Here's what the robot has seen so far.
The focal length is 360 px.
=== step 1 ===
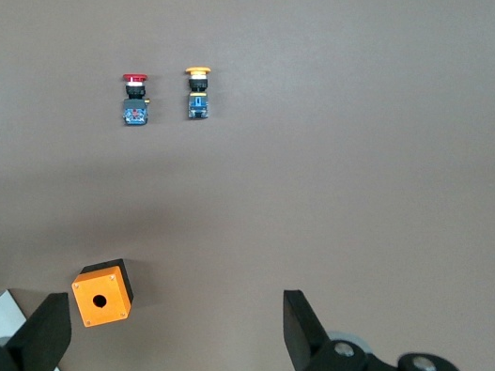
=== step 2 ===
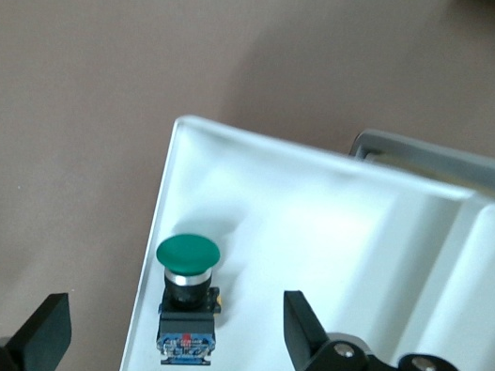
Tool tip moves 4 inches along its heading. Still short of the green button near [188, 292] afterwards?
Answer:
Nope.
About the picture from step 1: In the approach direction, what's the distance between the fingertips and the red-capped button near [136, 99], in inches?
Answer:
16.6
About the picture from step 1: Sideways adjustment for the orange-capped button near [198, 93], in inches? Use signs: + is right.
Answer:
+0.5
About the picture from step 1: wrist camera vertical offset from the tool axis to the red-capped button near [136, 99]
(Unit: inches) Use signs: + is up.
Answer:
+4.6
